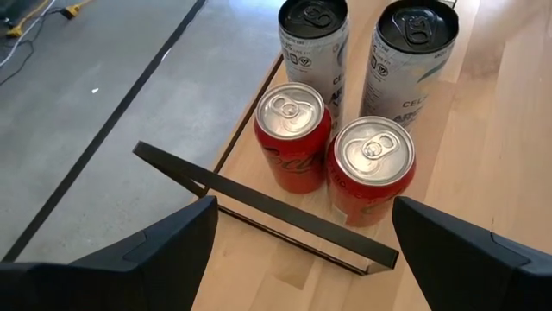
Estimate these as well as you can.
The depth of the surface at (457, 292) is 7 centimetres.
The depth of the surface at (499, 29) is 43 centimetres.
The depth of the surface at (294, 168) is 24 centimetres.
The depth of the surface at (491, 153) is 35 centimetres.
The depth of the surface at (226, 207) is 34 centimetres.
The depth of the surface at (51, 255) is 124 centimetres.
